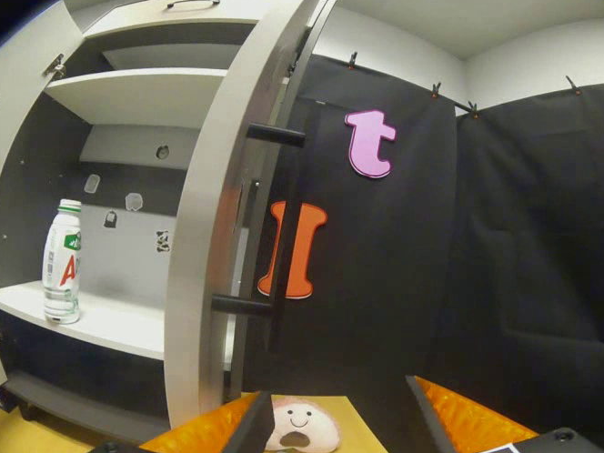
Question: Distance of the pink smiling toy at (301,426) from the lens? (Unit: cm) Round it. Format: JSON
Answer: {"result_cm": 51}

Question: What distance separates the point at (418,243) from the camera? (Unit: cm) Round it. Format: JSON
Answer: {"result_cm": 94}

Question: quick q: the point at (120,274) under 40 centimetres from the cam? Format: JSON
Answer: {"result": false}

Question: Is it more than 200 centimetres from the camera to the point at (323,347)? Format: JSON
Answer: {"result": false}

